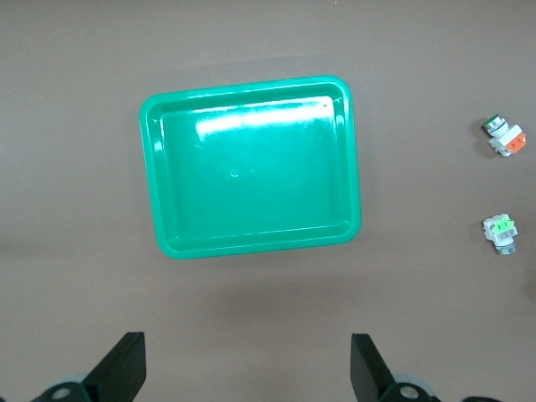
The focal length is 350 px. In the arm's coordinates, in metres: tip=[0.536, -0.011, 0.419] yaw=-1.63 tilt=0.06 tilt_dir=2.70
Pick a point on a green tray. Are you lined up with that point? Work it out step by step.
Green tray: at (251, 246)
Going straight down, the gripper lands at: (271, 209)
Gap right in the picture ≈ -0.032 m
Gap up in the picture ≈ -0.055 m
Picture right, in the arm's axes = (cos(yaw), sin(yaw)) = (cos(-1.63), sin(-1.63)) = (-0.059, -0.998)
Picture up, in the arm's axes = (-sin(yaw), cos(yaw)) = (0.998, -0.059)
Move = gap right × picture right + gap up × picture up = -0.032 × (-0.059, -0.998) + (-0.055) × (0.998, -0.059) = (-0.053, 0.035) m
Target = tip + move = (0.536, -0.011) + (-0.053, 0.035) = (0.483, 0.024) m
Length of the move = √((-0.053)² + 0.035²) = 0.064 m
Lined up (within 0.02 m)? 0.064 ≥ 0.02, so no
